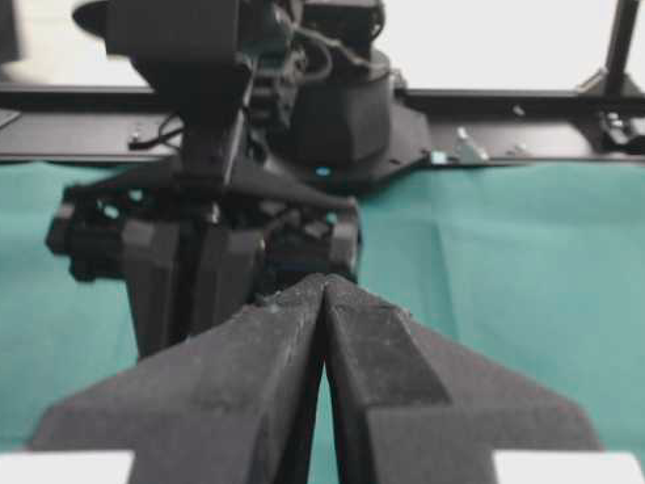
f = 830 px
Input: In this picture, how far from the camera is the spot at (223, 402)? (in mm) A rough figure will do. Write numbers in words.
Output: Sixty-five millimetres.
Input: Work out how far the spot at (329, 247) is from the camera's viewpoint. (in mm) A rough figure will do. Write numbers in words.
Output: Three hundred thirty millimetres.
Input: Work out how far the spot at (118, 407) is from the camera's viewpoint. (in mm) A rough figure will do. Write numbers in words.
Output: Sixty-one millimetres.
